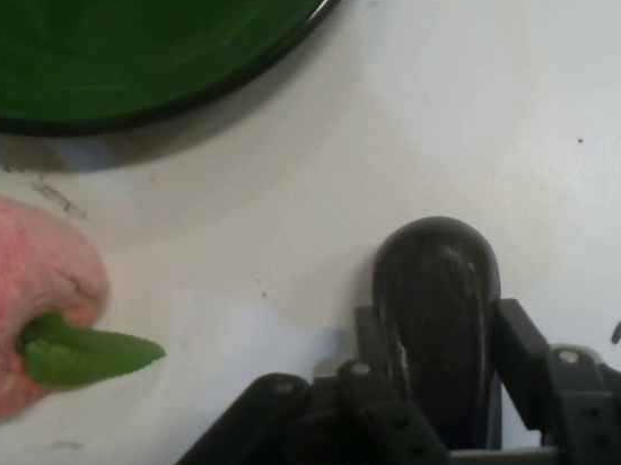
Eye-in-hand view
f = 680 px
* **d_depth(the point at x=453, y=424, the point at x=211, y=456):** 6.0cm
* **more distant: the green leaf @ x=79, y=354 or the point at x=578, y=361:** The green leaf @ x=79, y=354
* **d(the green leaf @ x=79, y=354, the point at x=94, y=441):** 3.7cm
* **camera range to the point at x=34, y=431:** 23.6cm
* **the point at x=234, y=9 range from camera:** 24.3cm
